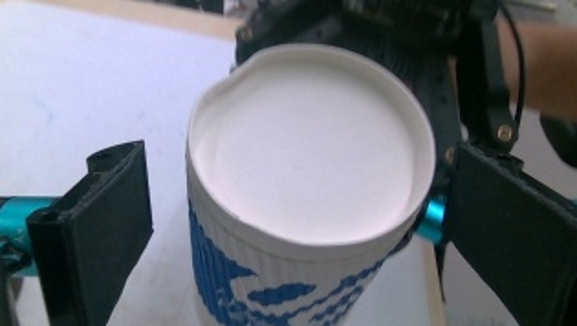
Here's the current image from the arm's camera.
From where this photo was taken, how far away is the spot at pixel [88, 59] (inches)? Somewhere near 15.7 inches.
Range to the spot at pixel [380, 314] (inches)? The camera is 9.3 inches from the spot at pixel [380, 314].
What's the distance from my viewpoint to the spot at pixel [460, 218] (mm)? Its depth is about 100 millimeters.
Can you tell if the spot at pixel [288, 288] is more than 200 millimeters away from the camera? Nope
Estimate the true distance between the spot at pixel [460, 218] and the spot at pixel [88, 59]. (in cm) The distance is about 40.7 centimeters.
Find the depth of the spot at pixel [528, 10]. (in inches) Its depth is about 122.1 inches.
